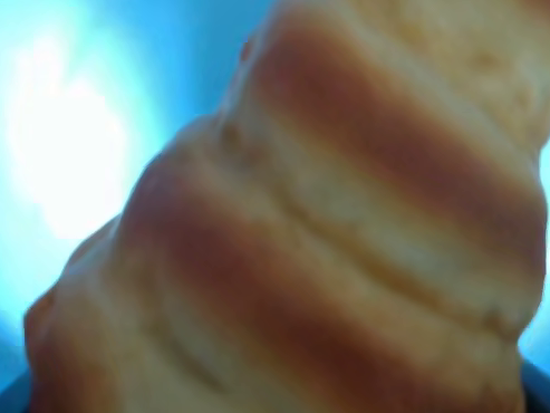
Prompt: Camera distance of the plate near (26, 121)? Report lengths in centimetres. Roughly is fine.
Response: Depth: 18 centimetres.

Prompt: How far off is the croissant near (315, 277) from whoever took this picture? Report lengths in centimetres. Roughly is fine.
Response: Around 7 centimetres.

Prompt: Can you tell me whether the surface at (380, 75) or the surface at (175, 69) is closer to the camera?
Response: It looks like the surface at (380, 75) is nearer.

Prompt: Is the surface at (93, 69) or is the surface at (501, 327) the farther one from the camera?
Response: The surface at (93, 69) is the farther one.

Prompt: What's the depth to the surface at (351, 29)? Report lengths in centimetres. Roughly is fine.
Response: Roughly 8 centimetres.

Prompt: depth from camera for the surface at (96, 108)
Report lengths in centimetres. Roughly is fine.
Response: 18 centimetres.

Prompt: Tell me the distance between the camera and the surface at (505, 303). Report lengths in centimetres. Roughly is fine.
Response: That's 8 centimetres.

